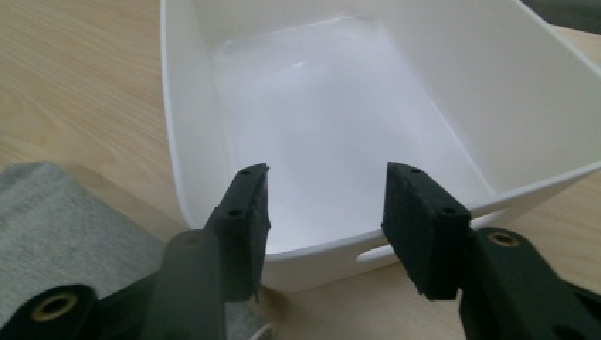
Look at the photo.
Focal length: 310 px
1. How much extra distance from the camera does the spot at pixel (19, 21) have compared with the spot at pixel (31, 187), in inches?
That's about 6.3 in.
2. the spot at pixel (94, 197) further than 5 in from cam
Answer yes or no.
Yes
3. what is distance of the garment at (64, 227) to the camera
Report lengths in inches.
It's roughly 7.1 in from the lens.
4. Which is nearer to us in this shot, the spot at pixel (322, 16) or the spot at pixel (19, 276)?
Pretty sure it's the spot at pixel (19, 276).
5. How far off is the spot at pixel (401, 91) from whoever took this picture, in inches?
The camera is 10.8 in from the spot at pixel (401, 91).
6. What depth would a depth sensor at the camera report for the spot at pixel (586, 228), in inches?
It's roughly 7.9 in from the lens.
